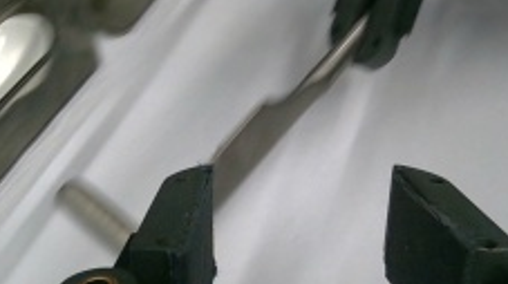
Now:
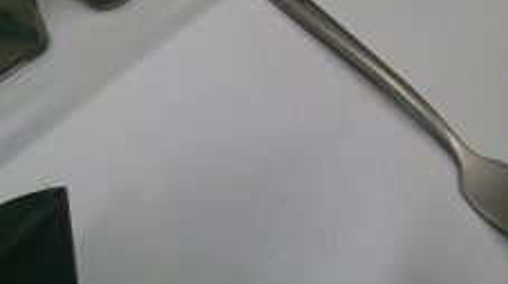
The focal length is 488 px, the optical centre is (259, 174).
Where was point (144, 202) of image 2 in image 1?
out of view
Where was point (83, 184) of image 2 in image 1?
out of view
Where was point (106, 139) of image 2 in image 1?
out of view
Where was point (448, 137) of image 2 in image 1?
out of view
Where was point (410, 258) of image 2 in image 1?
out of view
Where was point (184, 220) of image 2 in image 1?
out of view
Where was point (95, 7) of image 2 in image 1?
out of view
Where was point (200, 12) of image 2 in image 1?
[12, 265]
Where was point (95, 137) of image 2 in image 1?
out of view
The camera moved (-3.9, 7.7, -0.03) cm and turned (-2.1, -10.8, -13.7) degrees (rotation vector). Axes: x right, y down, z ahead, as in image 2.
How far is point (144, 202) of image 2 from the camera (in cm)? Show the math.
Same point in image 1: out of view, so can't triangulate
Depth ≈ 14.9 cm
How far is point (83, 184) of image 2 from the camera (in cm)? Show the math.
Same point in image 1: out of view, so can't triangulate
Depth ≈ 15.3 cm
